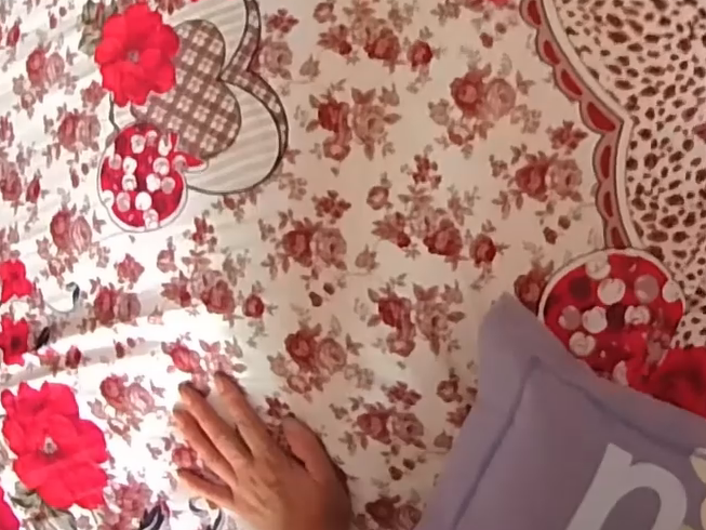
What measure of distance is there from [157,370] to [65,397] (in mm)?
91

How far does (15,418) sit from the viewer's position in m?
0.519

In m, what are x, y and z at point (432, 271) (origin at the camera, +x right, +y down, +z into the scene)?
(0.055, 0.005, 0.461)

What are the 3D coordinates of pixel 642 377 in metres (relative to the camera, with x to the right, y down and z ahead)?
(0.195, 0.083, 0.425)

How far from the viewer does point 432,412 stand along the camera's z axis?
1.535 ft

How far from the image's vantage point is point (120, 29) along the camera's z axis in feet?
1.631

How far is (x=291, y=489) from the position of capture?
1.612 feet

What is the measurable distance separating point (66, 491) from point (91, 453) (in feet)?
0.164

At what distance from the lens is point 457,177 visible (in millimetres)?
451

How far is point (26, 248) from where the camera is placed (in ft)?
1.687

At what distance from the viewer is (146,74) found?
0.495m

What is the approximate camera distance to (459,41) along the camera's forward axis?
0.444 metres

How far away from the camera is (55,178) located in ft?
1.678

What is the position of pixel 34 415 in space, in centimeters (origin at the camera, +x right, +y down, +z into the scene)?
(-27.8, 13.5, 51.5)
